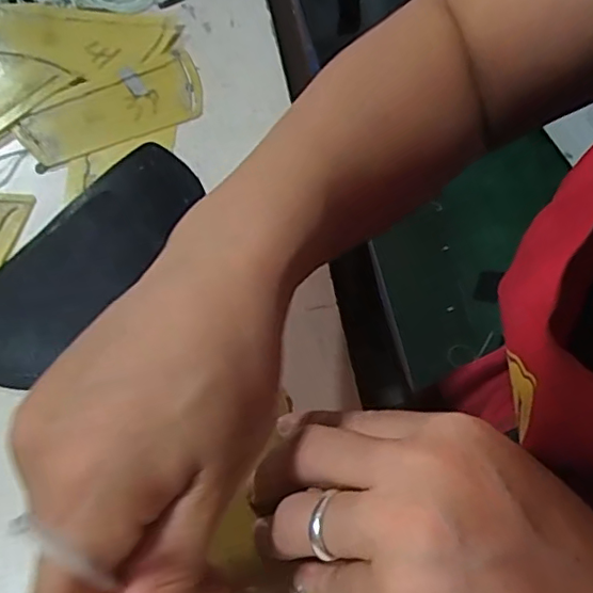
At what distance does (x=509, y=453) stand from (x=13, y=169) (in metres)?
0.311

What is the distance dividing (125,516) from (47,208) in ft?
0.751

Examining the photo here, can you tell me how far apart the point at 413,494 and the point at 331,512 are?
28mm

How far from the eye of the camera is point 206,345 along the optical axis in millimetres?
177

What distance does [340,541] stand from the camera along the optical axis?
0.180 metres

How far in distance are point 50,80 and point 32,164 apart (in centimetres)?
6.8

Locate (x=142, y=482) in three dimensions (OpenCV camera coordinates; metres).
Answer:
(-0.040, 0.049, 0.159)

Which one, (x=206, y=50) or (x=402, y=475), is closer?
(x=402, y=475)

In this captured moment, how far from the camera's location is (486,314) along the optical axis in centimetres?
121.5

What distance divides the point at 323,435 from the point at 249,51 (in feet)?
1.024

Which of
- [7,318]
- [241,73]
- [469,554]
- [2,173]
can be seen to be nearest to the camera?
[469,554]

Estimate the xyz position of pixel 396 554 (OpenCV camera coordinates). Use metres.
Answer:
(0.028, 0.071, 0.165)

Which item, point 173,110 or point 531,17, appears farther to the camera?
point 173,110

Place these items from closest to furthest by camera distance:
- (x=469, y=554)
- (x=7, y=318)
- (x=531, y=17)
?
(x=469, y=554) → (x=531, y=17) → (x=7, y=318)

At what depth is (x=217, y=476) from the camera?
0.559 feet

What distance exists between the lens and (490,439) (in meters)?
0.191

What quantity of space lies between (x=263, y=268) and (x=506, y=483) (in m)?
0.100

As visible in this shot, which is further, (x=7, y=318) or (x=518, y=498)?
(x=7, y=318)

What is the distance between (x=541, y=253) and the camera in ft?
0.731

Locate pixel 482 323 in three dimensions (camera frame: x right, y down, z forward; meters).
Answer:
(0.376, 0.055, 1.214)

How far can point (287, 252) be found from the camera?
7.95 inches

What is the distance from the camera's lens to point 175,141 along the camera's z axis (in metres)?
0.368

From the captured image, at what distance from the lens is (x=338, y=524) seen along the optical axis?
0.182 meters
